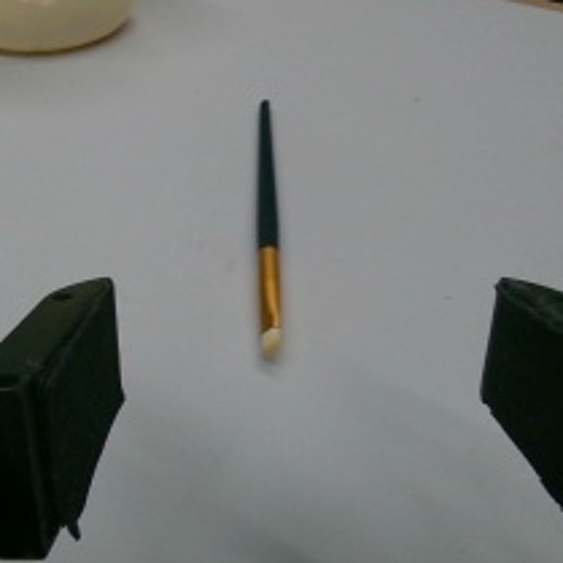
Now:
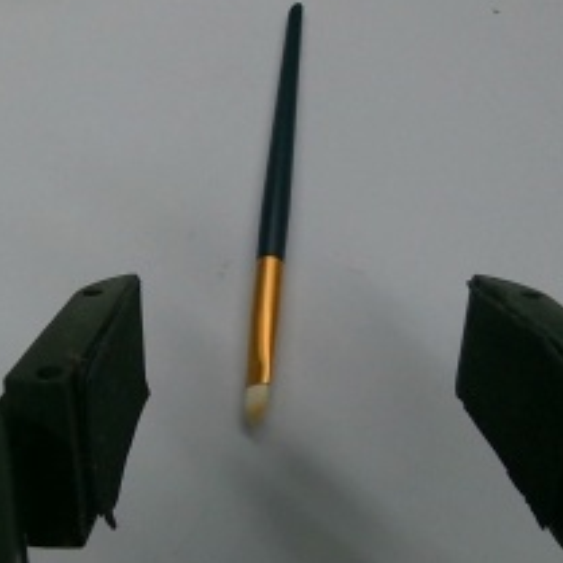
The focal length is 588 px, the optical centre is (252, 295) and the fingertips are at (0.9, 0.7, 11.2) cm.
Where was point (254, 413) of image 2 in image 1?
[269, 353]
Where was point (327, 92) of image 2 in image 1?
[297, 152]
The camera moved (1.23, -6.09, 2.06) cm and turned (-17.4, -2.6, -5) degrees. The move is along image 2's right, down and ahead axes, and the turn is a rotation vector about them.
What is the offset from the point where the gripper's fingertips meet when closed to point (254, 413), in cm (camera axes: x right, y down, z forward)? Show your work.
In image 1: (269, 353)
Lens distortion: small
With the camera's turn undone = (269, 353) rotated by (17.4, 2.6, 5) degrees = (299, 175)
Parallax in y = 175 - 413 = -238 px
Pixels from centre = 175 - 295 = -120 px
Depth = (focal length · move down - pixels from centre · move ahead) / parallax = (588 · (-6.09) - (-120) · 2.06) / (-238) = (-3580.92 - (-247.2)) / (-238) = -3333.72 / (-238) = 14.0 cm
Right of the camera = (x - centre x) · depth / focal length = (254 - 252) · 14.0 / 588 = 0.0 cm
Down from the camera = (y - centre y) · depth / focal length = (413 - 295) · 14.0 / 588 = 2.8 cm
From the fingertips = (right, down, depth) - fingertips = (0.0, 2.8, 14.0) - (0.9, 0.7, 11.2) = (-0.9, 2.1, 2.8) cm
Between the fingers? no
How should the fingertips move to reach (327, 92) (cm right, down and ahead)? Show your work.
In image 1: (297, 152)
Lens distortion: small
With the camera's turn undone = (297, 152) rotated by (17.4, 2.6, 5) degrees = (355, -54)
Parallax in y = -54 - 92 = -146 px
Pixels from centre = -54 - 295 = -349 px
Depth = (focal length · move down - pixels from centre · move ahead) / parallax = (588 · (-6.09) - (-349) · 2.06) / (-146) = (-3580.92 - (-718.94)) / (-146) = -2861.98 / (-146) = 19.6 cm
Right of the camera = (x - centre x) · depth / focal length = (327 - 252) · 19.6 / 588 = 2.5 cm
Down from the camera = (y - centre y) · depth / focal length = (92 - 295) · 19.6 / 588 = -6.8 cm
From the fingertips = (right, down, depth) - fingertips = (2.5, -6.8, 19.6) - (0.9, 0.7, 11.2) = (1.6, -7.5, 8.4) cm
Between the fingers? no
